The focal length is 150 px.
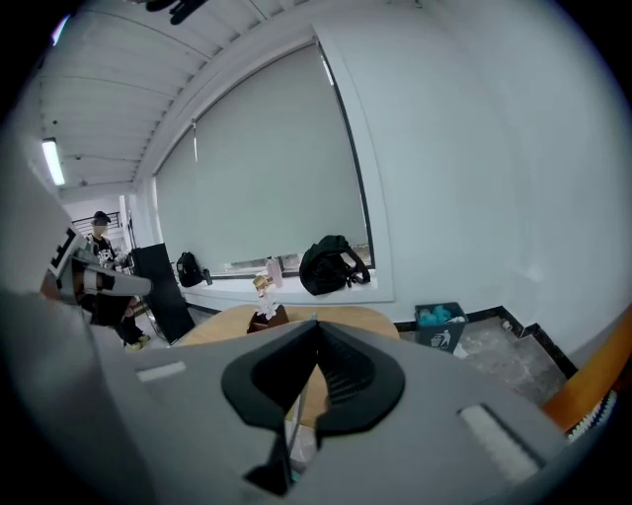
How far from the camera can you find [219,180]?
52.14 inches

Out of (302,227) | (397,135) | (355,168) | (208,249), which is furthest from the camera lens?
(208,249)

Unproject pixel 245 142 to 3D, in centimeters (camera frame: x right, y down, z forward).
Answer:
(-67.9, -99.7, 113.4)

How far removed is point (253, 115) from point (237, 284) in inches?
67.56

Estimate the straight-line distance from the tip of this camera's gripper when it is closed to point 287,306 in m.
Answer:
1.116

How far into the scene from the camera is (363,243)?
106.3cm

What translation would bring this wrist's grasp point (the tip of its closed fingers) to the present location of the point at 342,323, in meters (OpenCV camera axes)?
(0.103, 0.243, 0.449)

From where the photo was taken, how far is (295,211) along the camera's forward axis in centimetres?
115.6

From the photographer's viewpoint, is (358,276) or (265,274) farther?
(265,274)

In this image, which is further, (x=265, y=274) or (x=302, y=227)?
(x=265, y=274)

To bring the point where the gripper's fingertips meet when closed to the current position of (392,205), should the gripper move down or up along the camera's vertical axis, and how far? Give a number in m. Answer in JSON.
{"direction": "up", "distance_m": 0.285}

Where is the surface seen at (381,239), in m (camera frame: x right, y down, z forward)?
(0.353, -0.055, 0.790)

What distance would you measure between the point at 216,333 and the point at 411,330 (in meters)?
1.192

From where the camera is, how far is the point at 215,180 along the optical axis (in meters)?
1.336

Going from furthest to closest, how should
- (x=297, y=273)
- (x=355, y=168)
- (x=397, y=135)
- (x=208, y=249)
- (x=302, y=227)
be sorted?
(x=208, y=249) → (x=297, y=273) → (x=302, y=227) → (x=355, y=168) → (x=397, y=135)

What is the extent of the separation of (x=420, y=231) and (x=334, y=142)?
2.737ft

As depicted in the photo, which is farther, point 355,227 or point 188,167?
point 188,167

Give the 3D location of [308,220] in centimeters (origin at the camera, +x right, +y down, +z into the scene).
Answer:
(-7.4, -22.4, 114.2)

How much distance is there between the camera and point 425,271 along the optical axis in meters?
0.745

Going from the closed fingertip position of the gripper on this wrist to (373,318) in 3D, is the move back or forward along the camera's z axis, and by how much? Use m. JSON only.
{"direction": "forward", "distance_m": 0.435}

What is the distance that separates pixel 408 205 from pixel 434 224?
0.181m

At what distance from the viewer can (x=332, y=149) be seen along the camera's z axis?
956 mm

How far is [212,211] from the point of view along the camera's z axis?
4.756 ft

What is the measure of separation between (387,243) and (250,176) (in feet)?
4.103

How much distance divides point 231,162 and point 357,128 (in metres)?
1.221

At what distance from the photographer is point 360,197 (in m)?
0.991

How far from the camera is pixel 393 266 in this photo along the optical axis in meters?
0.800
